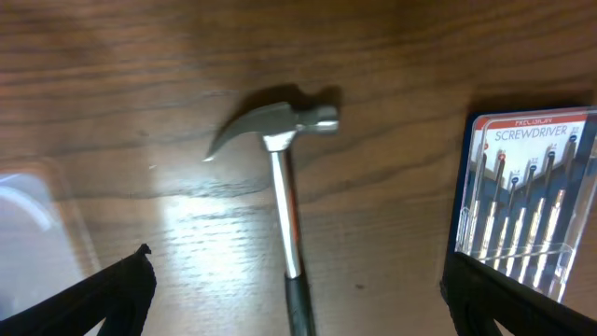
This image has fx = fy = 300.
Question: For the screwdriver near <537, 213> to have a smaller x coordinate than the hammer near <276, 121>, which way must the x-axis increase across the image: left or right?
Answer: Left.

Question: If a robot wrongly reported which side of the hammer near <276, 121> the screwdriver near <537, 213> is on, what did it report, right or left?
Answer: Left.

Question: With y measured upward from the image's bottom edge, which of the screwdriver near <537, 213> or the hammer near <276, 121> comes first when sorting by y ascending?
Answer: The screwdriver.

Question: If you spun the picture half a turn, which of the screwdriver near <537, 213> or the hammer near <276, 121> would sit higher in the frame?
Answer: The screwdriver.

